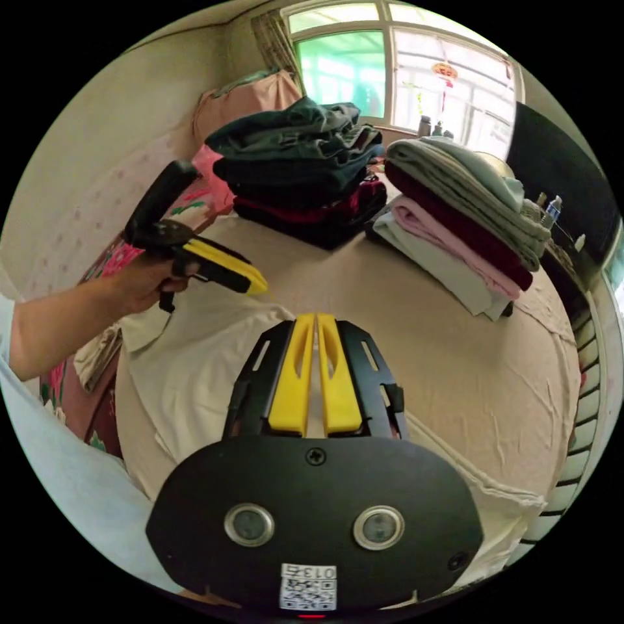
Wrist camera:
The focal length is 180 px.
Q: Which of point [452, 353] and point [351, 264] is at the front, depth-wise? Format: JSON
A: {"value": "point [452, 353]"}
Q: What's the z-distance of point [298, 203] from the camera, in cm? Format: JSON
A: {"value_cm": 32.8}
Q: I'd like the distance from the camera to point [446, 207]. In cm, please. Format: JSON
A: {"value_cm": 23.1}
Q: How much distance separates the camera from point [254, 229], in cm? Format: JSON
A: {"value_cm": 43.6}
